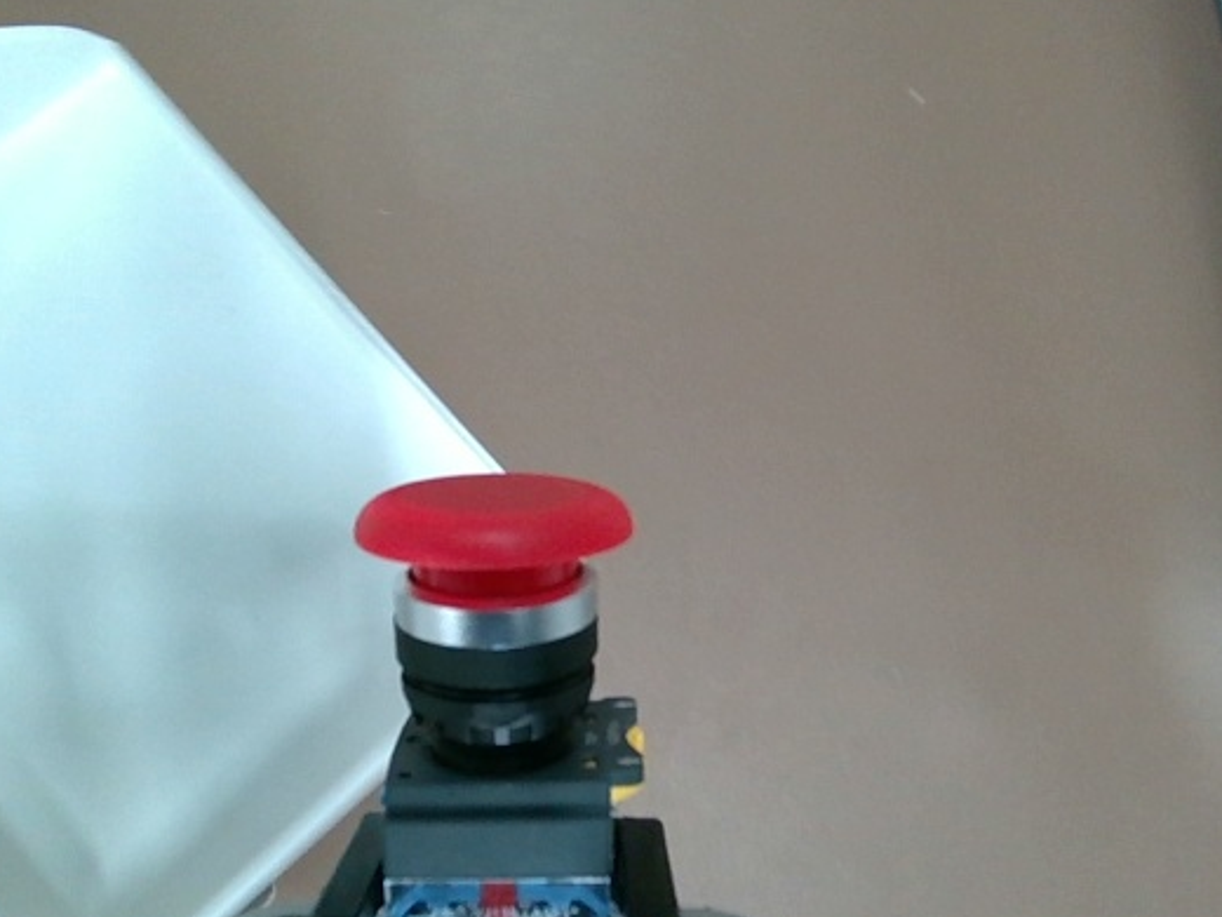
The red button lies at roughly 11.7 cm from the camera.
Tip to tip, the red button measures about 3.7 cm.
